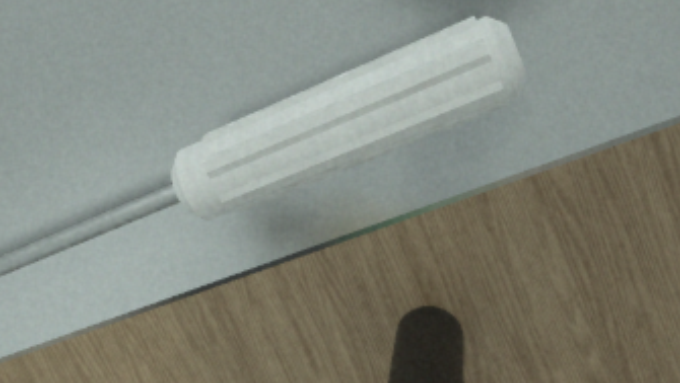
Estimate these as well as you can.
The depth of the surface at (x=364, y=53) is 18.6 cm.
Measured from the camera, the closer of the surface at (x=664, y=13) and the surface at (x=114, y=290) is the surface at (x=664, y=13).
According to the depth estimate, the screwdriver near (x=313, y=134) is 17.3 cm from the camera.
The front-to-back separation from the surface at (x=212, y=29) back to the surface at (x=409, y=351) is 83.7 cm.
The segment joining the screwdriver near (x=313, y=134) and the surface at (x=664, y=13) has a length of 7.4 cm.
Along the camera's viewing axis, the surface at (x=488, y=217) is 111.4 cm out.
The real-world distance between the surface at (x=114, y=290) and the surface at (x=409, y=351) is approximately 84.6 cm.
